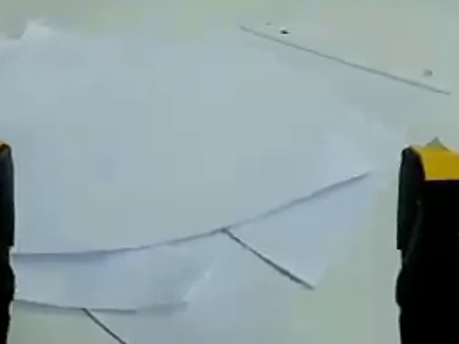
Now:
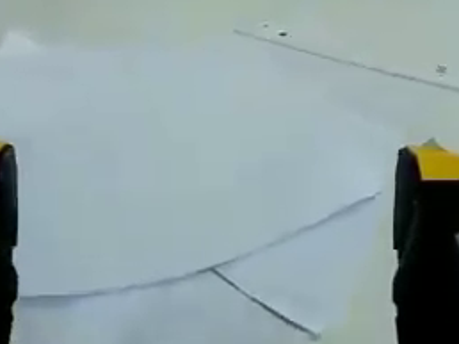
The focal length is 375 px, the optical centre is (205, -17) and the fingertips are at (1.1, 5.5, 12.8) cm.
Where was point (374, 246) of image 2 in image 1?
[364, 217]
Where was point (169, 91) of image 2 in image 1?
[181, 80]
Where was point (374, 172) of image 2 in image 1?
[365, 157]
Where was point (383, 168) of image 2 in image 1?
[373, 154]
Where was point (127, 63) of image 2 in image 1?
[141, 53]
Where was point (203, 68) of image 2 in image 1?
[211, 60]
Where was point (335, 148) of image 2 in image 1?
[331, 135]
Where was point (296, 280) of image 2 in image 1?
[296, 241]
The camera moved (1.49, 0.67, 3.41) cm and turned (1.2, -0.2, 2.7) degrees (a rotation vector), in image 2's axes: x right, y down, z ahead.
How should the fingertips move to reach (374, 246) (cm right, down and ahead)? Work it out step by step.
Same point in image 1: (364, 217)
Lens distortion: too large to triangulate
Depth by eye ≈ 14.7 cm
Right of the camera ≈ 8.9 cm
Down from the camera ≈ 13.9 cm
Offset = (right, down, depth) − fingertips = (8.9, 13.9, 14.7) − (1.1, 5.5, 12.8) = (7.8, 8.4, 1.9) cm
If I closed now, would that point be between the fingertips? no
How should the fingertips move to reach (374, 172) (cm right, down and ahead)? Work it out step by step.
Same point in image 1: (365, 157)
Lens distortion: too large to triangulate
Depth by eye ≈ 20.8 cm
Right of the camera ≈ 11.2 cm
Down from the camera ≈ 12.5 cm
Offset = (right, down, depth) − fingertips = (11.2, 12.5, 20.8) − (1.1, 5.5, 12.8) = (10.1, 7.0, 8.0) cm
If I closed now, would that point be between the fingertips? no
